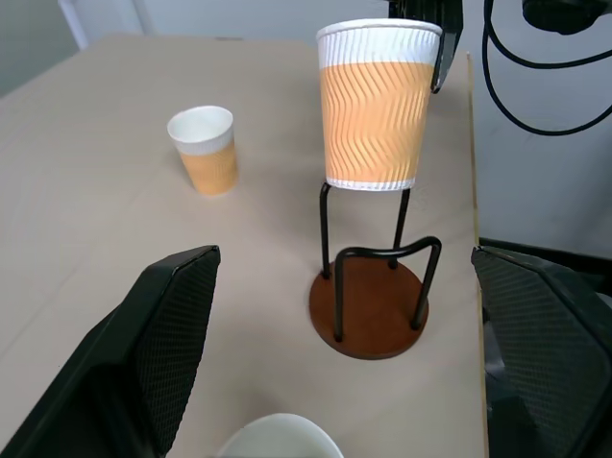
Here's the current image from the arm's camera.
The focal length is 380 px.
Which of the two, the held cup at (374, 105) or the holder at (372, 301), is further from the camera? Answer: The holder
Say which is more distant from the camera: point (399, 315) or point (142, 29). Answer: Point (142, 29)
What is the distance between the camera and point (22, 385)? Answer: Approx. 30.8 centimeters
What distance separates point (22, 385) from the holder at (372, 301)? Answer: Approx. 29.9 centimeters
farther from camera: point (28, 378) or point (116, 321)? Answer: Point (28, 378)
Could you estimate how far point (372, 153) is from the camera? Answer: Approx. 23.2 centimeters
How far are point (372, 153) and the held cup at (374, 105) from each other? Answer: Approx. 2.9 centimeters
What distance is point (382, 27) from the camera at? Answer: Approx. 19.9 centimeters
